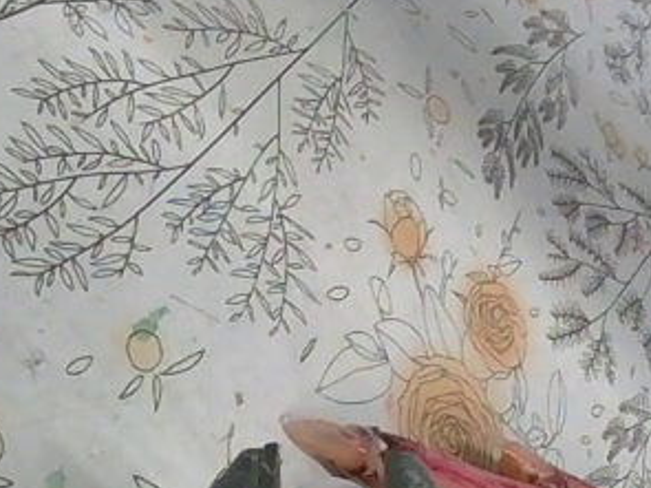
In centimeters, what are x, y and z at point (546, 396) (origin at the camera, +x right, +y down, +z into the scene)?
(6.3, 4.4, 26.8)

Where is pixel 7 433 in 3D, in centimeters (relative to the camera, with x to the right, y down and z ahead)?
(-5.4, 3.3, 16.0)

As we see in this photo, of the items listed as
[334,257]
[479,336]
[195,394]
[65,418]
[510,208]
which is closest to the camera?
[65,418]

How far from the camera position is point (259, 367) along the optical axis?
0.20 metres

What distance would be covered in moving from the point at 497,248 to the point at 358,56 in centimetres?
6.7

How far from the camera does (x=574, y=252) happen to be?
305 millimetres

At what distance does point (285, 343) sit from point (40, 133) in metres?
0.07

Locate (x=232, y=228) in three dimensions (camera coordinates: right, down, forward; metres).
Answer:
(-0.020, -0.003, 0.211)

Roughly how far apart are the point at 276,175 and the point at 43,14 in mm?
61

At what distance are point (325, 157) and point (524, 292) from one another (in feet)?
0.26

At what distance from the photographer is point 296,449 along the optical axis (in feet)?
0.66

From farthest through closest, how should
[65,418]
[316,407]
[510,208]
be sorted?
[510,208] → [316,407] → [65,418]

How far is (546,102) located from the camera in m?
0.33

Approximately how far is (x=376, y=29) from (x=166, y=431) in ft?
0.46

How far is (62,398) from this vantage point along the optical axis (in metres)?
0.17

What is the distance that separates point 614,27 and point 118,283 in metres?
0.27

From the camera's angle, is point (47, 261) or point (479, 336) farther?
point (479, 336)

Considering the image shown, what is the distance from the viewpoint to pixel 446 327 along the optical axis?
0.814ft

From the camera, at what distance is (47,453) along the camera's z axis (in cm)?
16.3

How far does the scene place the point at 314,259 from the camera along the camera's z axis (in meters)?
0.22

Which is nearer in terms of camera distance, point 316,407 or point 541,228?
point 316,407

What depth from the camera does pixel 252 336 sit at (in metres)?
0.20

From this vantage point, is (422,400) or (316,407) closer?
(316,407)
